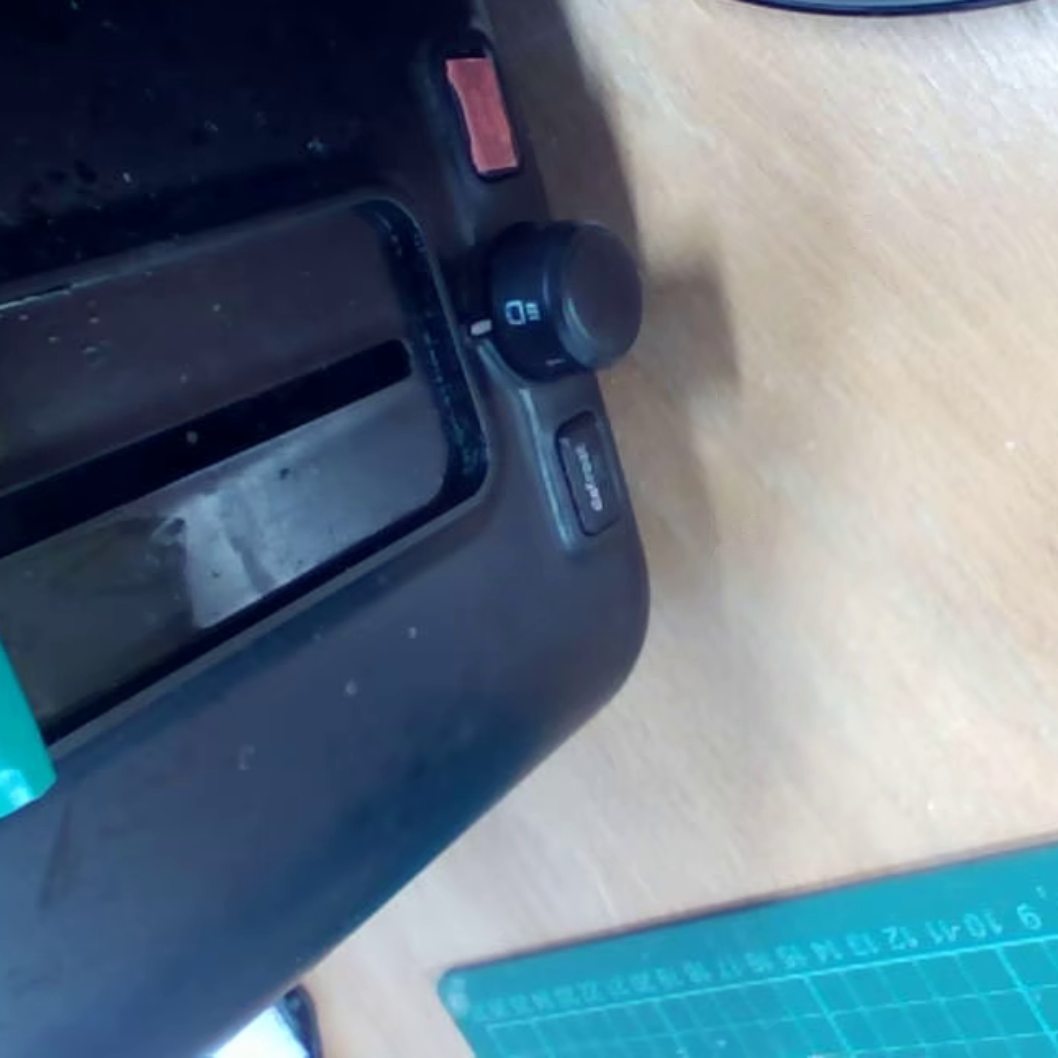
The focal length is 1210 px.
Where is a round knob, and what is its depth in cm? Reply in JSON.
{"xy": [565, 282], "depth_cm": 27.2}
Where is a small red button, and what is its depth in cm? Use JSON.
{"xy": [470, 72], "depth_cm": 28.1}
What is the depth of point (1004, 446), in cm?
30.5
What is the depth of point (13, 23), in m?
0.200
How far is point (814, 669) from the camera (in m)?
0.359
